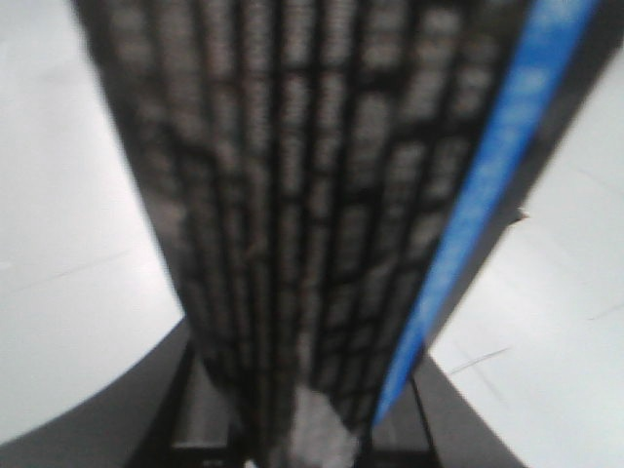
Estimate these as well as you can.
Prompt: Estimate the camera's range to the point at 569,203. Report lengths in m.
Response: 1.763 m

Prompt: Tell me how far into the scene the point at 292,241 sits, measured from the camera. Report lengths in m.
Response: 0.046 m

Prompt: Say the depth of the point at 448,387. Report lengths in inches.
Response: 3.2 in

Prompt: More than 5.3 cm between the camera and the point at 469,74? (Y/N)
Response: N

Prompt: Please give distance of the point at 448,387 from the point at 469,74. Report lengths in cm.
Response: 6.1 cm

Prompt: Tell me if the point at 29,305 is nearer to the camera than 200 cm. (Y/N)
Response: Y

